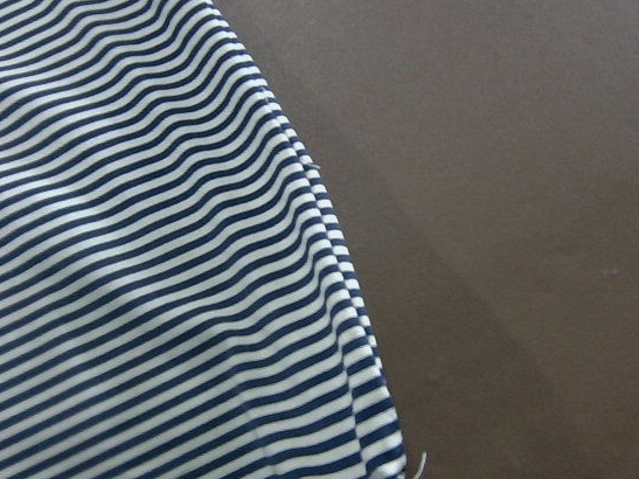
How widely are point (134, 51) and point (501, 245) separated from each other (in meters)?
0.161

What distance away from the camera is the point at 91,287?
190mm

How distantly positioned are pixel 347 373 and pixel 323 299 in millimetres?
25

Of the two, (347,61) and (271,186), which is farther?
(347,61)

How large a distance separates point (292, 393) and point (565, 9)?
18.3 cm

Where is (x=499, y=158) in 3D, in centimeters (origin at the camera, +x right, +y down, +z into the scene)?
(6.9, -3.1, 20.3)

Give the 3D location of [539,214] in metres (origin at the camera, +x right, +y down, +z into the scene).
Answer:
(0.081, -0.009, 0.197)

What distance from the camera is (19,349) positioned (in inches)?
7.42

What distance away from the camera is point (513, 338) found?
189 mm

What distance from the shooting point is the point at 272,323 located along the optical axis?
0.183 m

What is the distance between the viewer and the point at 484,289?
0.634 ft

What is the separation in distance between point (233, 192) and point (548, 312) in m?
0.121

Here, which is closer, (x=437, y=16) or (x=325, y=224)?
(x=325, y=224)

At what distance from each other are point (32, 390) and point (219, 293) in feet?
0.226

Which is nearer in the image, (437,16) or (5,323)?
(5,323)

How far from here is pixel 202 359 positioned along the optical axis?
0.599 feet

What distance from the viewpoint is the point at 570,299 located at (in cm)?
19.0

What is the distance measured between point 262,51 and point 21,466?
172 millimetres

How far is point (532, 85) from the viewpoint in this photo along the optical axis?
0.682ft

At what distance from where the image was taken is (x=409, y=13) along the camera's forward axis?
0.219 m

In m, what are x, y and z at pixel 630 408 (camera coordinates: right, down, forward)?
(0.106, 0.058, 0.181)
